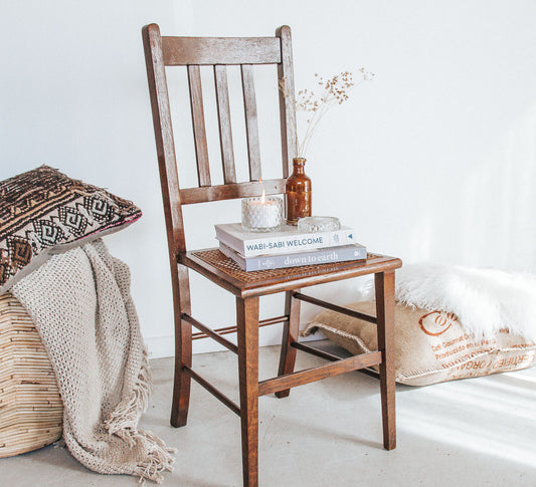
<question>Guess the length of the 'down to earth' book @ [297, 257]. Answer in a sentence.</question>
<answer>I'd say 0.29 m.</answer>
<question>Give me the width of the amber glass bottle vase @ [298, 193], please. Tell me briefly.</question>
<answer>0.06 m or so.</answer>
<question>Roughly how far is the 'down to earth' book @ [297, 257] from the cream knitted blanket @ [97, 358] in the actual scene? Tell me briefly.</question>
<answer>Close to 0.57 m.</answer>
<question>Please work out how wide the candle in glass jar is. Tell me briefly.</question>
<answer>About 0.08 m.</answer>
